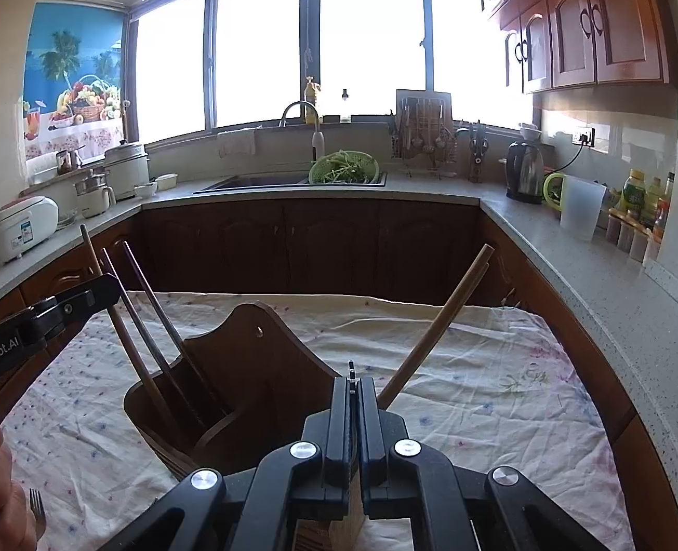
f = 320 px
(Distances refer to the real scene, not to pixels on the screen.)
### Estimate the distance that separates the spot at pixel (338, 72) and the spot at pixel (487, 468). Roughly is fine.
approx. 189 cm

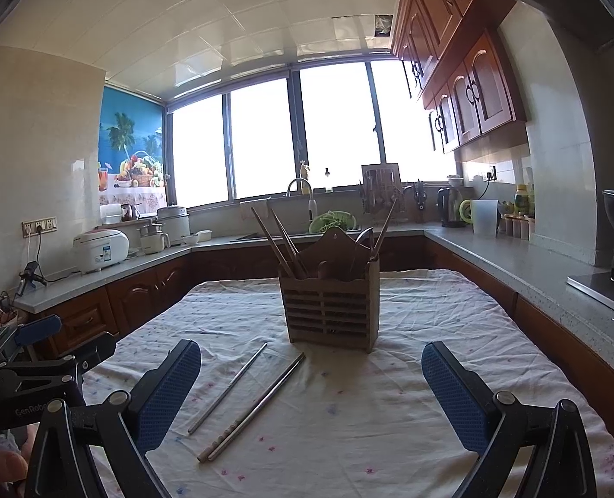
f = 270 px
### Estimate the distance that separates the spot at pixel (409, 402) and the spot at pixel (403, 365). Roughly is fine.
approx. 8 cm

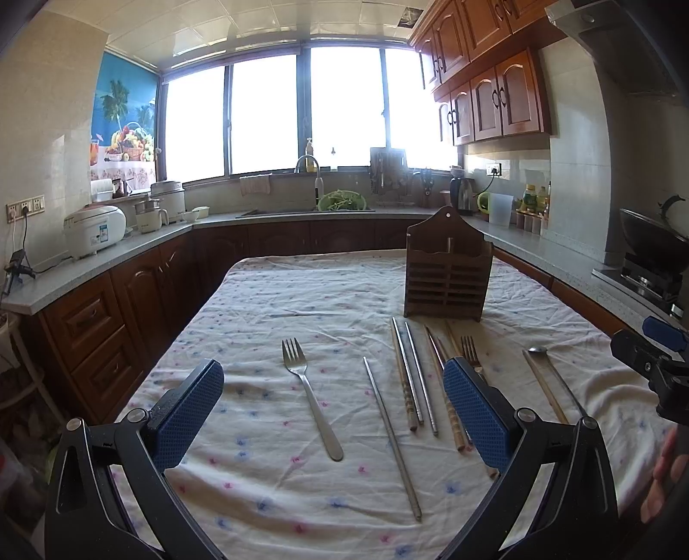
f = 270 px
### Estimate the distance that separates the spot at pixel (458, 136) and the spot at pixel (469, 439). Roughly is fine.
approx. 184 cm

